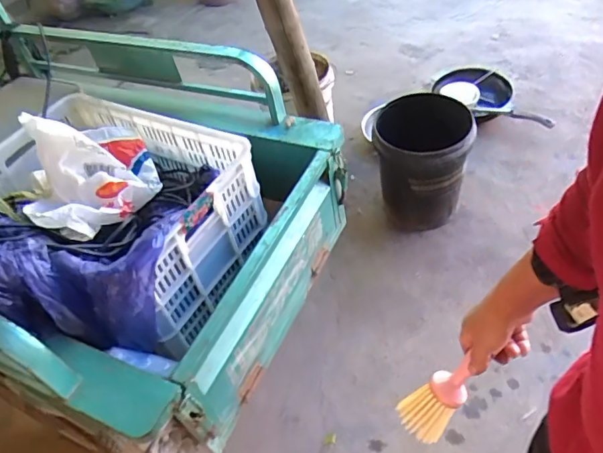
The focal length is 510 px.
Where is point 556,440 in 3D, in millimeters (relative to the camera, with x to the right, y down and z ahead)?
(248, 208, 498)

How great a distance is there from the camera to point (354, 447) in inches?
52.75

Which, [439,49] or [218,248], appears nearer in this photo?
[218,248]

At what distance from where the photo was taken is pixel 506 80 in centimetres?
227.0

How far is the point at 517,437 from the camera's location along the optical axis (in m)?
1.316

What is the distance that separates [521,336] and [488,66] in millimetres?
1979

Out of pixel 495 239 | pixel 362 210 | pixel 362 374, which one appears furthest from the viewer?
pixel 362 210

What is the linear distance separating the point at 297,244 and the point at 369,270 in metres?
0.658

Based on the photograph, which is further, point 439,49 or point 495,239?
point 439,49

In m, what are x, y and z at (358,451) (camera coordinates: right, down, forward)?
(0.149, 0.584, 1.332)

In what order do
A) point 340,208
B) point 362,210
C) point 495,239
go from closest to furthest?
point 340,208, point 495,239, point 362,210

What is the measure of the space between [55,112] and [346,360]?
1.051m

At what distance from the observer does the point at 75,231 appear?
1.057 metres

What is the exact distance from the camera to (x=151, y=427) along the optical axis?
798 mm

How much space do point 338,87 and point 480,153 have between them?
0.816 meters

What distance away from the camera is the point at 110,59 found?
141.0cm

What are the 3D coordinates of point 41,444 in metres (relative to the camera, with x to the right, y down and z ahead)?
(-0.750, 0.628, 1.479)

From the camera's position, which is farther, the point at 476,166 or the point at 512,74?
the point at 512,74

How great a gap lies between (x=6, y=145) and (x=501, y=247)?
4.749 feet

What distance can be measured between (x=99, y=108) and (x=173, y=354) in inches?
26.47

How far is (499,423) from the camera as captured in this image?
1341 mm

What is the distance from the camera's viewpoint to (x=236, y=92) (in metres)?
1.306

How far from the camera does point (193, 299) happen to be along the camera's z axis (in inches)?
43.29
